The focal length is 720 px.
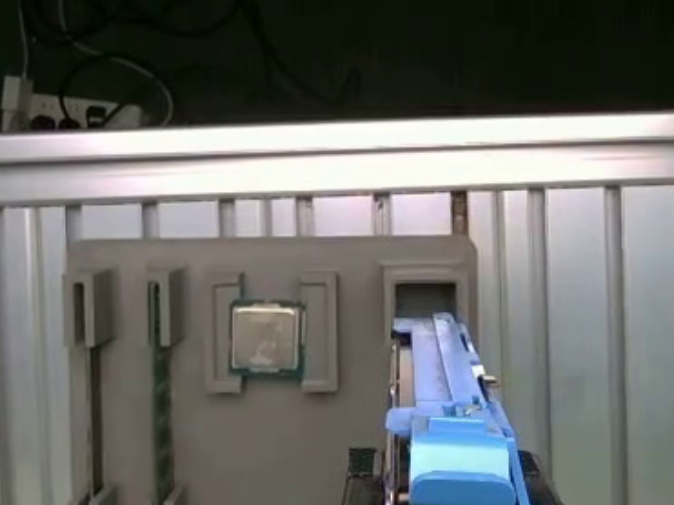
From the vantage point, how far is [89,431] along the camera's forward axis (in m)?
0.367

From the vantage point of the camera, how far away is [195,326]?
369mm

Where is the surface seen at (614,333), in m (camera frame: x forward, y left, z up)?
(0.366, -0.145, -0.042)

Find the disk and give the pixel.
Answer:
(436, 380)

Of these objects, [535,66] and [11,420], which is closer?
[11,420]

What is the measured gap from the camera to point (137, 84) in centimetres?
121.5

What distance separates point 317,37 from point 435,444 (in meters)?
1.114

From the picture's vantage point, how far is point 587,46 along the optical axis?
1.143 meters

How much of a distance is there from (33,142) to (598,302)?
303 millimetres

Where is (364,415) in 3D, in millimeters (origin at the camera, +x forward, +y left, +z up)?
(370, -15, -82)

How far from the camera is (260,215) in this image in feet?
1.229

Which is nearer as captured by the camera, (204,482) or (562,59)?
(204,482)

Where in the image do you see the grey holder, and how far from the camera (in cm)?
(269, 473), 37.7 cm

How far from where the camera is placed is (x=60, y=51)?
1225 mm

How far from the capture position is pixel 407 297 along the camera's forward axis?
0.358 metres

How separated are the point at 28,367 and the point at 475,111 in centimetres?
91.6

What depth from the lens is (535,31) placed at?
1.147m

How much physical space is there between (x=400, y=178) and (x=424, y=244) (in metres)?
0.036

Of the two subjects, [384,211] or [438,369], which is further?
[384,211]
